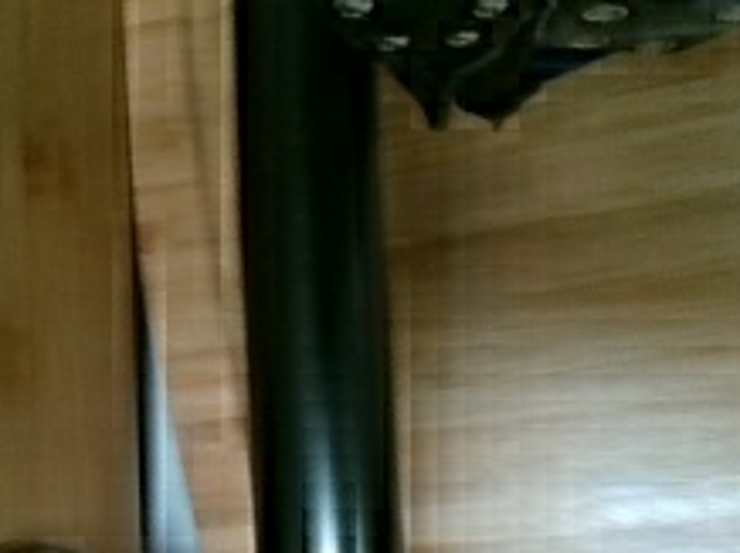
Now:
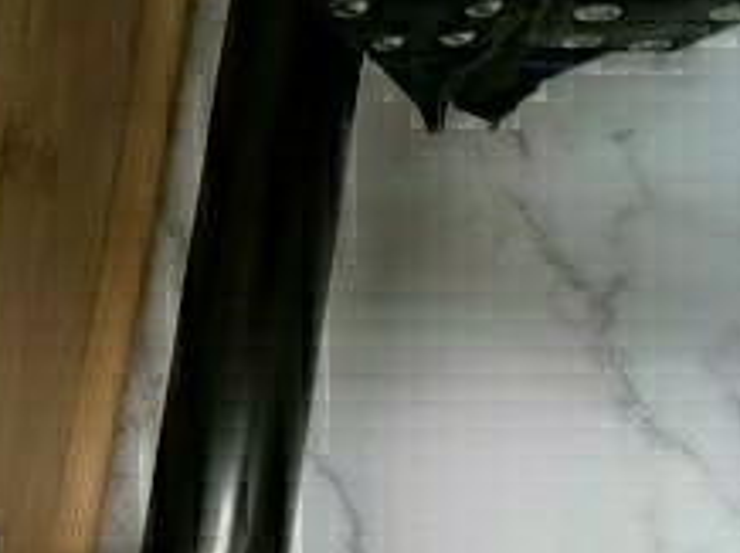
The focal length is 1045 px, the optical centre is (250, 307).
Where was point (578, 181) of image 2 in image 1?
out of view
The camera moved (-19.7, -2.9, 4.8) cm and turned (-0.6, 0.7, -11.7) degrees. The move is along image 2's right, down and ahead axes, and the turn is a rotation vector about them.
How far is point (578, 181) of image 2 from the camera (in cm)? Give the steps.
Match in image 1: out of view, so can't triangulate
Estimated depth ≈ 20.9 cm
